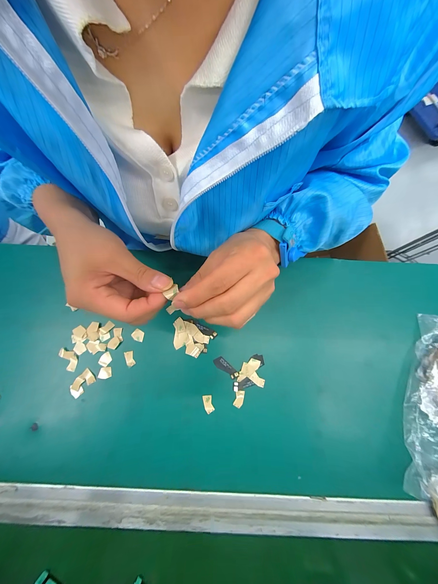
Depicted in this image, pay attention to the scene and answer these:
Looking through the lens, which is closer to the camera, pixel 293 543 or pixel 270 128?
pixel 270 128

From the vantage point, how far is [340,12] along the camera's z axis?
0.101m

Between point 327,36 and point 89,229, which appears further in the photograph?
point 89,229

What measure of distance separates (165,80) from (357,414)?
39.2cm

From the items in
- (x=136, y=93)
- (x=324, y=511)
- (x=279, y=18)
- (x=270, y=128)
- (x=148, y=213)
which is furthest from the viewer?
(x=324, y=511)

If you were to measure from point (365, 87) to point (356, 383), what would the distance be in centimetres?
30.8

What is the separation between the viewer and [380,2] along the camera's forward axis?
0.102m

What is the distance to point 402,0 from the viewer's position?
10.6 cm

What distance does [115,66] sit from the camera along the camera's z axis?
0.455 feet

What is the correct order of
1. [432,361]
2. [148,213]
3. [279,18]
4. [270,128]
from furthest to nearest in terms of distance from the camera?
[432,361], [148,213], [270,128], [279,18]

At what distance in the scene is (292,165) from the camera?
19.2cm

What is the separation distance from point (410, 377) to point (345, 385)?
8.3cm

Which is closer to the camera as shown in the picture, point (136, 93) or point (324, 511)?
point (136, 93)

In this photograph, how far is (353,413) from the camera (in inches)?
10.65

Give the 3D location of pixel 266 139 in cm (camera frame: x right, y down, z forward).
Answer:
(3.0, -9.8, 13.5)

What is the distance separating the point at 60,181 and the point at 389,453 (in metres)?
0.477

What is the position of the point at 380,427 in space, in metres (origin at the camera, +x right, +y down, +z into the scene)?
(0.201, 0.168, 0.262)

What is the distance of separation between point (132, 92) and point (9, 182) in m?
0.181

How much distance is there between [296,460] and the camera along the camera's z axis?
252 millimetres

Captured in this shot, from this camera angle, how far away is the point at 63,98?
0.404ft

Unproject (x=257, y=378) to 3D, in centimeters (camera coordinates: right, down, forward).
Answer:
(5.0, 11.2, 27.5)

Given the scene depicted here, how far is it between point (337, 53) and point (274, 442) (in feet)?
1.118

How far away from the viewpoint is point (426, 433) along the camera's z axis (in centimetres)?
24.5
